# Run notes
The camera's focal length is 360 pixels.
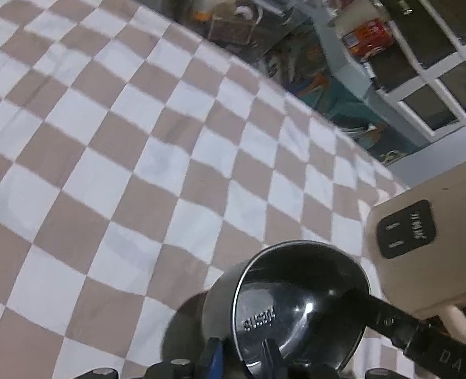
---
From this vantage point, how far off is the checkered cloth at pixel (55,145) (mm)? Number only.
219
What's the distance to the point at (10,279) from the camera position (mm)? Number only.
163
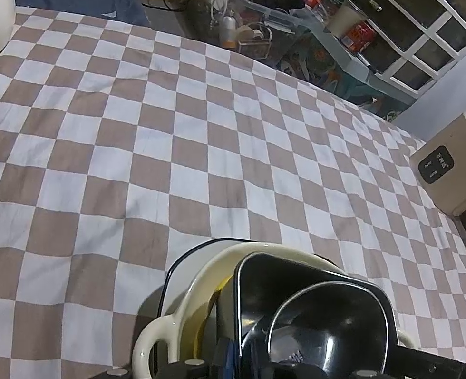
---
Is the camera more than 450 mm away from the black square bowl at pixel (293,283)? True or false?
False.
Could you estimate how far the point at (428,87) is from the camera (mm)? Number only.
922
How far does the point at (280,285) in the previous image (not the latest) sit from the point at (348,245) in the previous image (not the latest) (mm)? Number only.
154
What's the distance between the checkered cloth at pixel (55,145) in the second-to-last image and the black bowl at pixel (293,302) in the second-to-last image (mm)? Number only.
188
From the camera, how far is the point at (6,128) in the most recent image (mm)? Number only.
287
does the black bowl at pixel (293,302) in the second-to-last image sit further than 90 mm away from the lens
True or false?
True.
